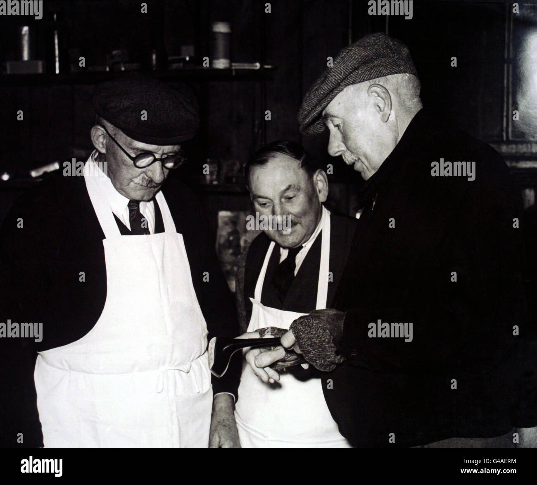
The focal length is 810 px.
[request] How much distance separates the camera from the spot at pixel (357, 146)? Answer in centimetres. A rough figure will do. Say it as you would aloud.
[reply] one hundred forty-six centimetres
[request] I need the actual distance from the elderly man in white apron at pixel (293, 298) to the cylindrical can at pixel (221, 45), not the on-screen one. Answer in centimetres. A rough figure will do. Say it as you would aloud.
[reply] seventy-three centimetres
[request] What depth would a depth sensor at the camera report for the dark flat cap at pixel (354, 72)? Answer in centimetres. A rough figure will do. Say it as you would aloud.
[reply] one hundred forty-three centimetres
